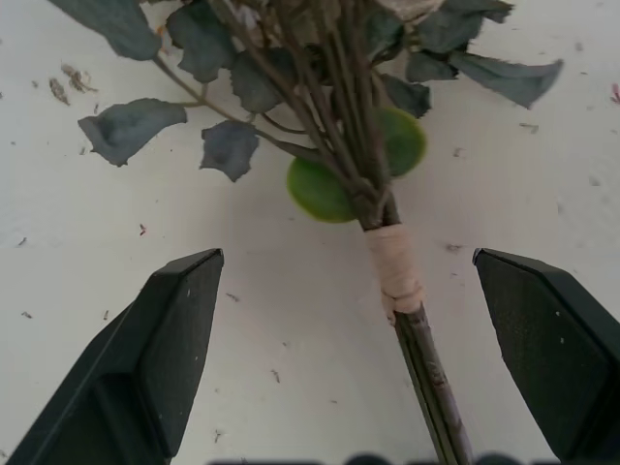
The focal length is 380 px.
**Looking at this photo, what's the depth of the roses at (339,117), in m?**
0.118 m

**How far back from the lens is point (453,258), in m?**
0.138 m

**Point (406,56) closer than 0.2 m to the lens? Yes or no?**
Yes

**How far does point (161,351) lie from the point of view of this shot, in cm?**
6.5 cm

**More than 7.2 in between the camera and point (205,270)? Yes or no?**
No

